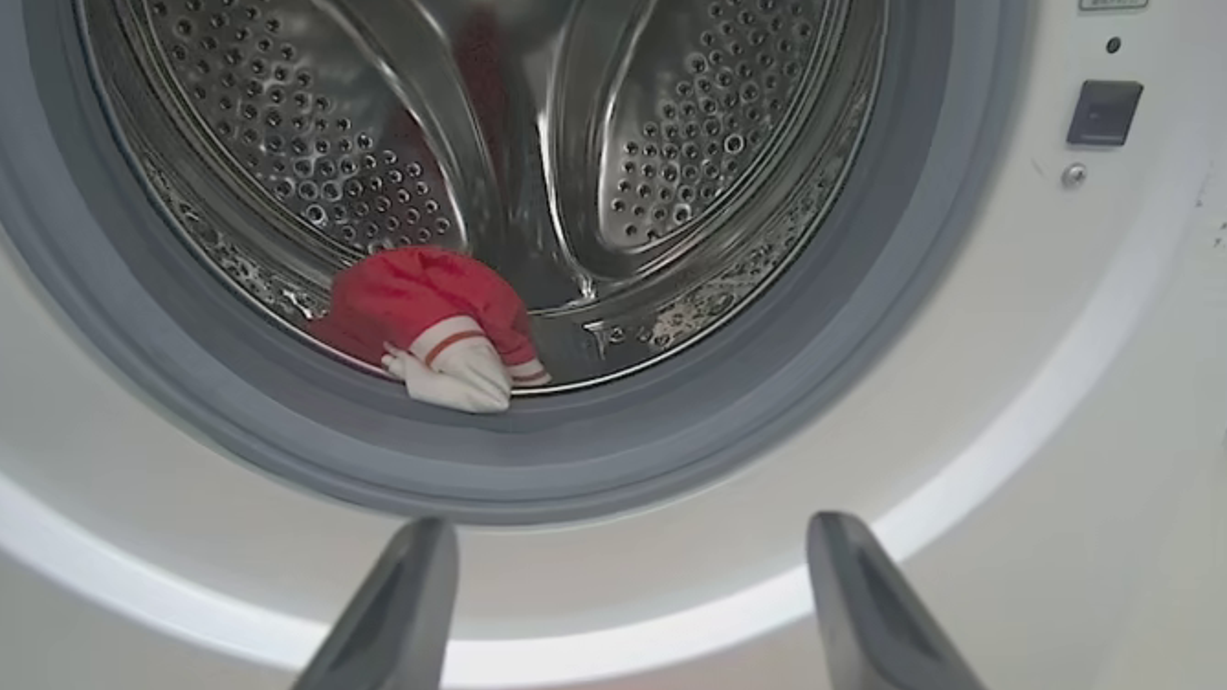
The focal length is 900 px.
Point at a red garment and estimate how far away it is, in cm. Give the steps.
Location: (417, 289)
Edges: (332, 293), (527, 323)
Size in pixels = √((527 - 332)² + (323 - 293)²) = 197 px
True size ≈ 8.0 cm
Depth = focal length × true size / size in pixels = 900 × 8.0 / 197 = 36.5 cm
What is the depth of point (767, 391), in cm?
36.0
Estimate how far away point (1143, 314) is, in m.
0.331
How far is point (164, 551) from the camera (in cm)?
35.6
